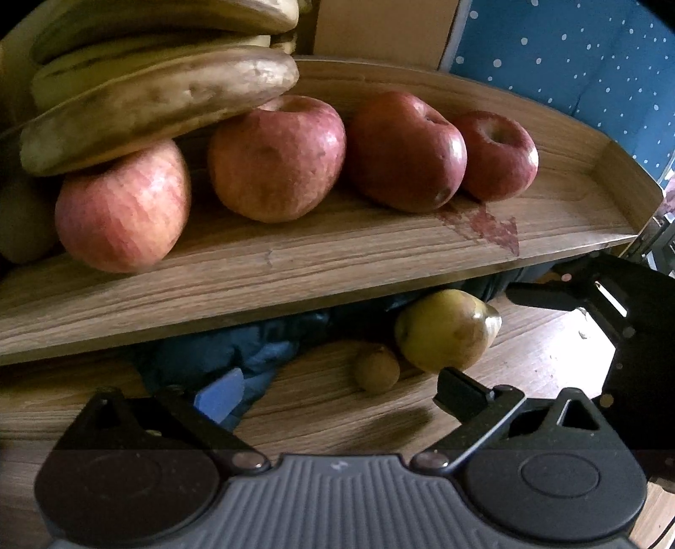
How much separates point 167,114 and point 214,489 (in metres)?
0.099

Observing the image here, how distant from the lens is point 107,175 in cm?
8.7

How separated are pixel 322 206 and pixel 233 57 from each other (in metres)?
0.094

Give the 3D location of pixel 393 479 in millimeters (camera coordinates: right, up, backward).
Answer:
(10, -38, -48)

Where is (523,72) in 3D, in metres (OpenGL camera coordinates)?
(0.150, 0.168, -0.183)

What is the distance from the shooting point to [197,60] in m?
0.076

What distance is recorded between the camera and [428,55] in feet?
0.545

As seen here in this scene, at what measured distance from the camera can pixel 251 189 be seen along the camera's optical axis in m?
0.124

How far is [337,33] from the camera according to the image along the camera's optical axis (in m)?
0.143

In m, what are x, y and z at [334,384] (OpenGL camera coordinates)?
(-0.002, -0.064, -0.175)

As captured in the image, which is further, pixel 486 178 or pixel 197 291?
pixel 486 178

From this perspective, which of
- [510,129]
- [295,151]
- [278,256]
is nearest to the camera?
[295,151]

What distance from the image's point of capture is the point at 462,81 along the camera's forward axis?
0.176 meters

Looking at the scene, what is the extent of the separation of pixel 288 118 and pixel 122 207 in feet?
0.239

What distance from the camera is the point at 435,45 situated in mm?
160

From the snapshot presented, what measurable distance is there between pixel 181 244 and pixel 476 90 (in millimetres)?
217

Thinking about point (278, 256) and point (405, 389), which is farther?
point (405, 389)

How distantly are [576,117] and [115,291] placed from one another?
430 millimetres

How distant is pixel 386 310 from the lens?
0.169m

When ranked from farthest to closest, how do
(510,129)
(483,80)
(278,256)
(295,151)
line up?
(483,80) → (510,129) → (278,256) → (295,151)

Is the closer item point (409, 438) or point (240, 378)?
point (240, 378)

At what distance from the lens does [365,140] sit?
0.146 metres

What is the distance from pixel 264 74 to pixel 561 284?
0.192 metres
